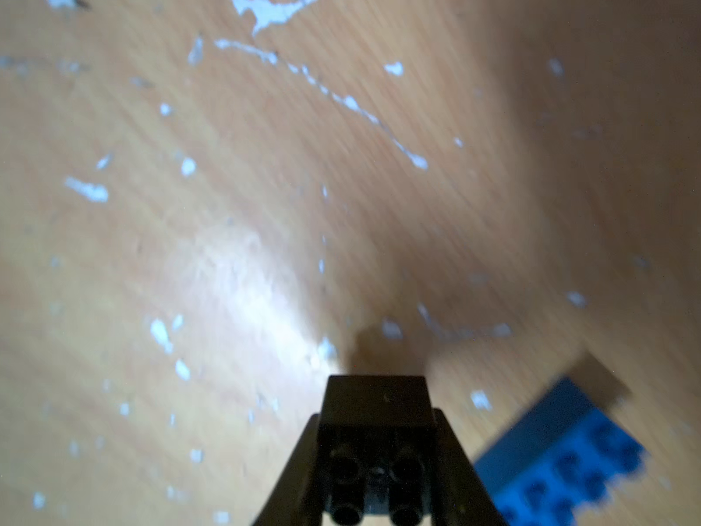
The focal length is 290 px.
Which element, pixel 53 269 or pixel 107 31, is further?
pixel 53 269

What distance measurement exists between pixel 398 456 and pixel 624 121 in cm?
11.2

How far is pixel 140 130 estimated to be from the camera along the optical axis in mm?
87

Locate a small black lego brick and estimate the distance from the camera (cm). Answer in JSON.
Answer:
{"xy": [374, 406], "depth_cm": 8.2}

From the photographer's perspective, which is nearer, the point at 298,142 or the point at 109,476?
the point at 298,142

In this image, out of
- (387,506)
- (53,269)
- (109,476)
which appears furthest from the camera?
(109,476)

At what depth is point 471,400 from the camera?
11.8cm

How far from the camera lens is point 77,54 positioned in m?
0.081

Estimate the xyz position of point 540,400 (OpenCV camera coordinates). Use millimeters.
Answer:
(79, 53, 118)

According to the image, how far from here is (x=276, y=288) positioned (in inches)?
4.01

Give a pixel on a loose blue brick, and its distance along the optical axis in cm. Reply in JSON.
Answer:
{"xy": [564, 455], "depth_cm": 10.4}

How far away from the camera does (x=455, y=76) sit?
0.082 metres

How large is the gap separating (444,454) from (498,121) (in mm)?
86

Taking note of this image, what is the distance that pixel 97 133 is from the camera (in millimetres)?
87

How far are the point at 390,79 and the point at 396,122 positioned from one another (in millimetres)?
11

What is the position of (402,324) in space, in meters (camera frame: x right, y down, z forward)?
(0.019, 0.021, 0.106)

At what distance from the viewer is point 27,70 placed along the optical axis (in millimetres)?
82

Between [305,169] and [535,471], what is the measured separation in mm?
130

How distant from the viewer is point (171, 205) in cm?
9.3
